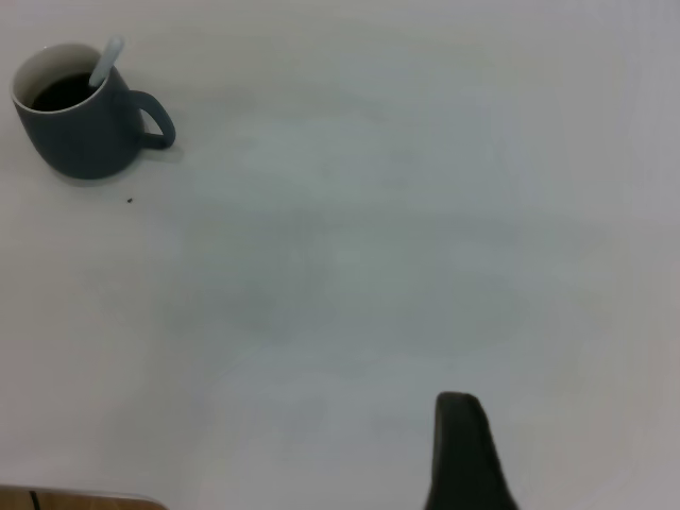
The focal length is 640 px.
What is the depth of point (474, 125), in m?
0.609
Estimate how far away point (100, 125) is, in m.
0.540
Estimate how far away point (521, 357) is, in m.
0.493
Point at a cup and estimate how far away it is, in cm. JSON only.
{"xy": [90, 132], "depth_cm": 53.9}
